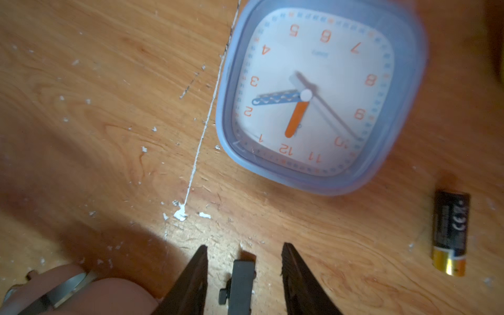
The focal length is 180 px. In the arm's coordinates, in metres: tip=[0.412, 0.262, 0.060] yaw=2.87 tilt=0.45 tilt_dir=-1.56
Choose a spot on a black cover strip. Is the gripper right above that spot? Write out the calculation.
Black cover strip: at (242, 284)
Where the gripper would land: (255, 220)
Offset right in the picture ≈ -0.009 m
Offset up in the picture ≈ -0.046 m
Picture right, in the arm's axes = (cos(yaw), sin(yaw)) = (cos(2.87), sin(2.87)) = (-0.963, 0.268)
Picture up, in the arm's axes = (-sin(yaw), cos(yaw)) = (-0.268, -0.963)
Move = offset right · picture right + offset up · picture up = -0.009 · (-0.963, 0.268) + (-0.046) · (-0.268, -0.963) = (0.021, 0.042) m
Goal = tip + move = (0.412, 0.262) + (0.021, 0.042) = (0.433, 0.304) m
Length of the move = √(0.021² + 0.042²) = 0.047 m
Lined up (within 0.02 m)? 0.047 ≥ 0.02, so no
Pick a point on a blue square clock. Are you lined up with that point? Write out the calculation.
Blue square clock: at (319, 92)
Where the gripper would land: (255, 220)
Offset right in the picture ≈ 0.037 m
Offset up in the picture ≈ 0.082 m
Picture right, in the arm's axes = (cos(yaw), sin(yaw)) = (cos(2.87), sin(2.87)) = (-0.963, 0.268)
Picture up, in the arm's axes = (-sin(yaw), cos(yaw)) = (-0.268, -0.963)
Move = offset right · picture right + offset up · picture up = 0.037 · (-0.963, 0.268) + 0.082 · (-0.268, -0.963) = (-0.058, -0.069) m
Goal = tip + move = (0.412, 0.262) + (-0.058, -0.069) = (0.354, 0.193) m
Length of the move = √((-0.058)² + (-0.069)²) = 0.090 m
Lined up (within 0.02 m)? 0.090 ≥ 0.02, so no
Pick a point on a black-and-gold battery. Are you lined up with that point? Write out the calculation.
Black-and-gold battery: at (449, 231)
Where the gripper would land: (255, 220)
Offset right in the picture ≈ 0.127 m
Offset up in the picture ≈ 0.003 m
Picture right, in the arm's axes = (cos(yaw), sin(yaw)) = (cos(2.87), sin(2.87)) = (-0.963, 0.268)
Picture up, in the arm's axes = (-sin(yaw), cos(yaw)) = (-0.268, -0.963)
Move = offset right · picture right + offset up · picture up = 0.127 · (-0.963, 0.268) + 0.003 · (-0.268, -0.963) = (-0.123, 0.031) m
Goal = tip + move = (0.412, 0.262) + (-0.123, 0.031) = (0.289, 0.293) m
Length of the move = √((-0.123)² + 0.031²) = 0.127 m
Lined up (within 0.02 m)? 0.127 ≥ 0.02, so no
